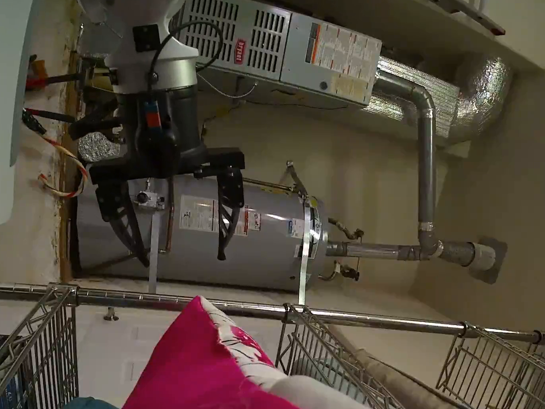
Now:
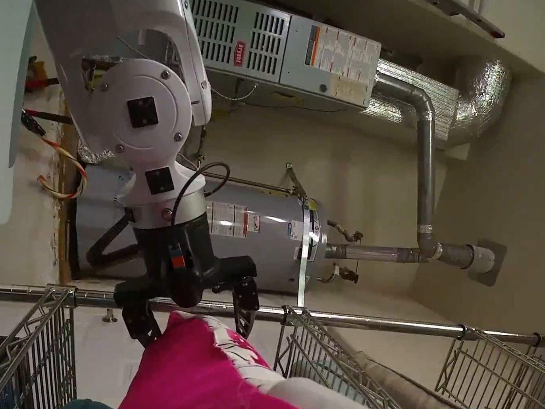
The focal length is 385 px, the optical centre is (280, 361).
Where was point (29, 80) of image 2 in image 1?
[30, 78]
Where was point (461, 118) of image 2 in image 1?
[462, 116]
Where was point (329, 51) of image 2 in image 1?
[330, 49]
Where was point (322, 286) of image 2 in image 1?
[323, 284]
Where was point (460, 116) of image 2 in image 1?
[461, 114]
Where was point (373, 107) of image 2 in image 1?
[374, 104]
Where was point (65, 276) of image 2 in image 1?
[66, 275]
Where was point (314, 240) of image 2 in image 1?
[314, 238]
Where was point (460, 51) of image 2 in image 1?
[461, 48]
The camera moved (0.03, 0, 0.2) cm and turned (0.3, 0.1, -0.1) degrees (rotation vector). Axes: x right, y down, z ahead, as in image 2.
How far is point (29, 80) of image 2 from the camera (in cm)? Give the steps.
Same point in image 1: (30, 78)
Lens distortion: too large to triangulate
Depth by eye: about 137.2 cm
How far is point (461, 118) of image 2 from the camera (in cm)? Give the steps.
Same point in image 1: (462, 116)
Lens distortion: too large to triangulate
Depth by eye: about 224.9 cm
